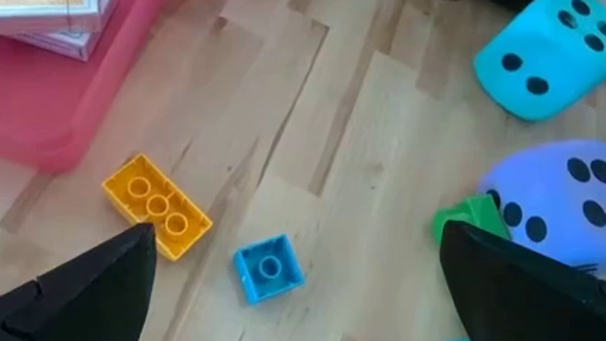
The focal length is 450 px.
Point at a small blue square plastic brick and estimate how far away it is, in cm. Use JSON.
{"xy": [268, 270], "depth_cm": 27.9}
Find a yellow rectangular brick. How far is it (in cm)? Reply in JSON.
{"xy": [158, 204], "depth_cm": 27.8}
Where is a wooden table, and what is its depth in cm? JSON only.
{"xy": [369, 101], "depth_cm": 37.0}
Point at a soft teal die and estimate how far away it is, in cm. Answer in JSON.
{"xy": [548, 31], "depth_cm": 34.2}
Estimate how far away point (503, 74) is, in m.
0.381
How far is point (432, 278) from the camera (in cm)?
31.6
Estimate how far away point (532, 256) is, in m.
0.085
